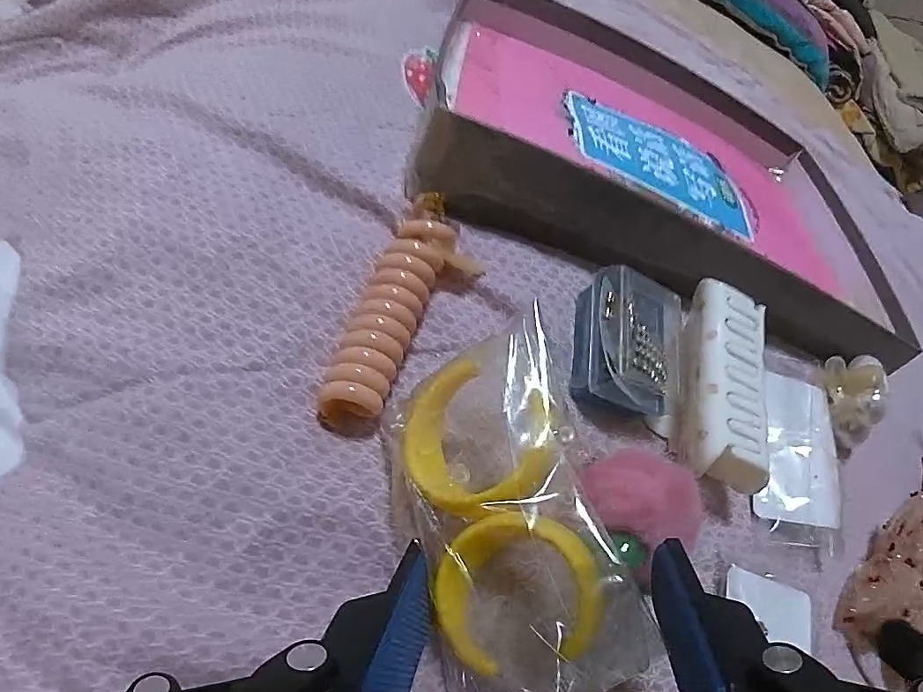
Please tell me whether the pink pompom at (644, 497) or the cream comb clip at (728, 383) is farther from the camera.
=> the cream comb clip
what is distance of the dark pin box at (622, 343) to the camera
Give it in metres. A rough figure will do.
=> 0.17 metres
What would you say the width of the dark pin box at (622, 343) is? Give it in metres. A rough figure will do.
=> 0.04 metres
If you stretched a string from the pink pompom at (644, 497) straight to the cream comb clip at (728, 383), how long would it be? Give it in metres. A rough figure will do.
=> 0.06 metres
